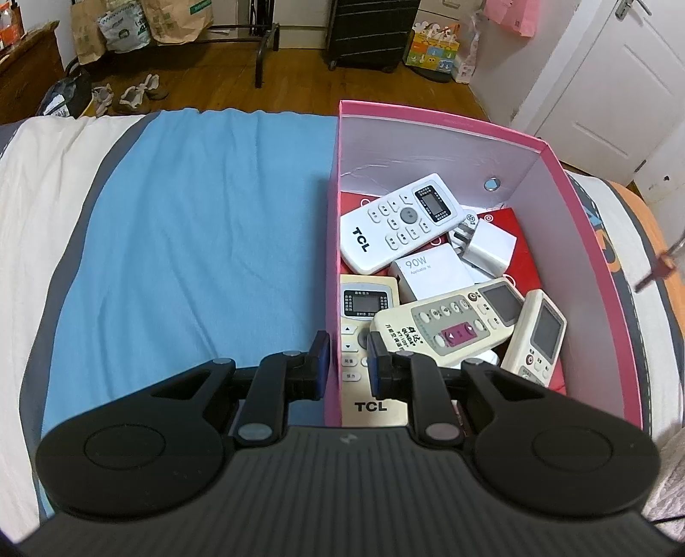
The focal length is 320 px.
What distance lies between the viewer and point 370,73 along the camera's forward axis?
1.311m

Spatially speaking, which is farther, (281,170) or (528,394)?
(281,170)

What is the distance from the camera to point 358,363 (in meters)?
0.221

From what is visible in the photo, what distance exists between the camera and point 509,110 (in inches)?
46.51

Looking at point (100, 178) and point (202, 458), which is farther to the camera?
point (100, 178)

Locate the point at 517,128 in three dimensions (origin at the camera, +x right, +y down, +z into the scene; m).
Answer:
(0.761, -0.618, 1.190)

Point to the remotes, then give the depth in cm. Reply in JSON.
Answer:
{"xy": [400, 223], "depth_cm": 28.2}

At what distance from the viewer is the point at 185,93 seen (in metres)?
1.026

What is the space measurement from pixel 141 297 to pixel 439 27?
5.708 feet

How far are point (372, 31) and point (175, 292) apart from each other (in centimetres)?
138.5

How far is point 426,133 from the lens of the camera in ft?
0.850

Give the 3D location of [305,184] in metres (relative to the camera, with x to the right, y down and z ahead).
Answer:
(-0.042, -0.087, 0.327)

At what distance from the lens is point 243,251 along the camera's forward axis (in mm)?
278

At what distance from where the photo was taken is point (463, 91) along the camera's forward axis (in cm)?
142.5

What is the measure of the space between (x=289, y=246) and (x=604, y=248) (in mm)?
441

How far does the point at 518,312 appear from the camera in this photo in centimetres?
23.1

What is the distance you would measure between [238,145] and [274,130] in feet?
0.167

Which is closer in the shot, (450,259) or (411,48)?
(450,259)
